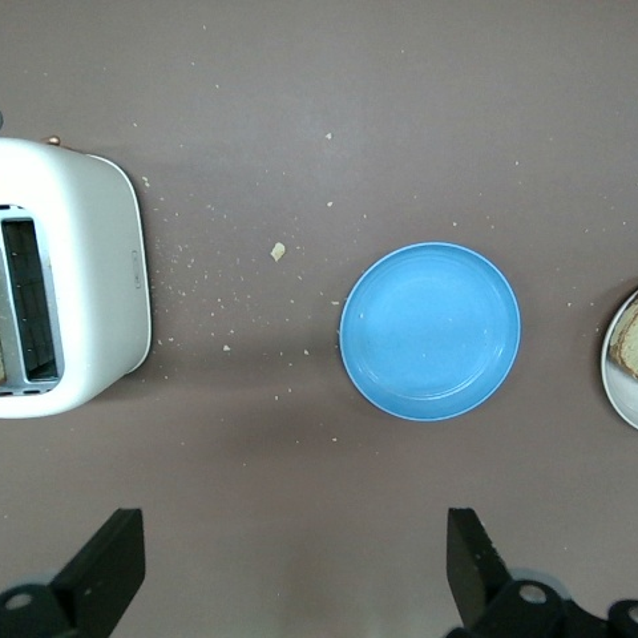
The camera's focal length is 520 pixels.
- What's the distance between the gripper's fingertips and the blue plate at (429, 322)?
Options: 33.4 inches | 17.3 inches
- 17.3 inches
- Along the gripper frame's vertical axis, how far is the toaster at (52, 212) from where the gripper points?
Options: 5.1 inches up | 5.1 inches down
- 5.1 inches up
- is the toaster more right than the gripper fingers
Options: No | Yes
- No
- fingertips to the toaster, forward component along the tool axis only?
Options: 9.4 inches | 15.9 inches
- 9.4 inches
